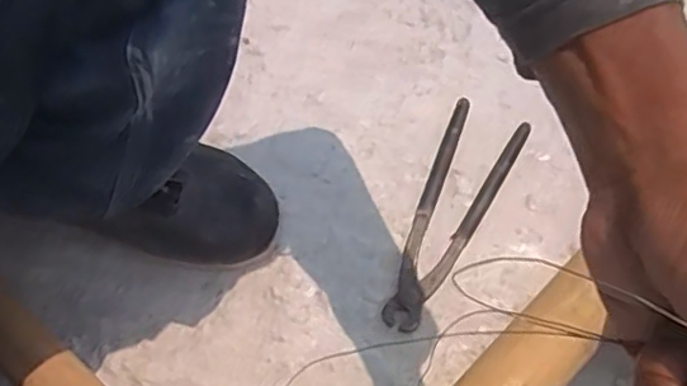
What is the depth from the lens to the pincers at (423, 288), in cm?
63.0
